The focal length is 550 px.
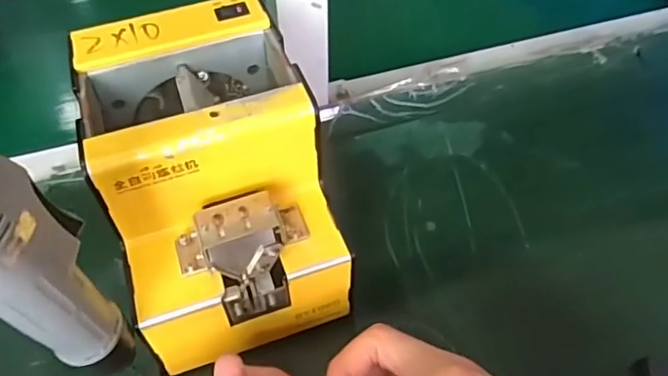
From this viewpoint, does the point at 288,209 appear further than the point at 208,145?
Yes

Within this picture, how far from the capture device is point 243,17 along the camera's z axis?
0.347 m

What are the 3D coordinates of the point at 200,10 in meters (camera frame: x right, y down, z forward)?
(-0.085, -0.114, 0.347)

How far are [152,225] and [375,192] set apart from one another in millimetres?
187

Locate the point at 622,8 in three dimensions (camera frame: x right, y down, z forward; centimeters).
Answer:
(36.4, -22.6, 70.7)

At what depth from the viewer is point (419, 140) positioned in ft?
1.557

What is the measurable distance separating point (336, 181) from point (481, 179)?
117mm

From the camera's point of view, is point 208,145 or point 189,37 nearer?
point 208,145

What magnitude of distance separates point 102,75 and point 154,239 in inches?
4.15

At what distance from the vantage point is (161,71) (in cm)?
34.2

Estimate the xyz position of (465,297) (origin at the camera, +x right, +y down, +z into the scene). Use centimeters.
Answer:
(9.0, 7.5, 38.7)

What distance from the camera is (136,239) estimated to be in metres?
0.317

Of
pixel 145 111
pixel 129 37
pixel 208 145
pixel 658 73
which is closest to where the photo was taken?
pixel 208 145

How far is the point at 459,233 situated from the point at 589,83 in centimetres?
22.0

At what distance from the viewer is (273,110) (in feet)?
0.973

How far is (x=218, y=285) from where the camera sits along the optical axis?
0.998 feet

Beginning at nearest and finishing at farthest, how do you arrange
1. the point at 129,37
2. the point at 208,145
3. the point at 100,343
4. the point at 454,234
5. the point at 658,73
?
the point at 100,343 < the point at 208,145 < the point at 129,37 < the point at 454,234 < the point at 658,73

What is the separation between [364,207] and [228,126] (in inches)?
6.82

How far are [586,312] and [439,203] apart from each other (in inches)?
4.91

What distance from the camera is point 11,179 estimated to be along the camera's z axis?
0.177m

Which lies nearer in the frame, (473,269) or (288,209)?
(288,209)

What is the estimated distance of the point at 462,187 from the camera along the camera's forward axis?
447mm

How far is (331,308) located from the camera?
355 mm
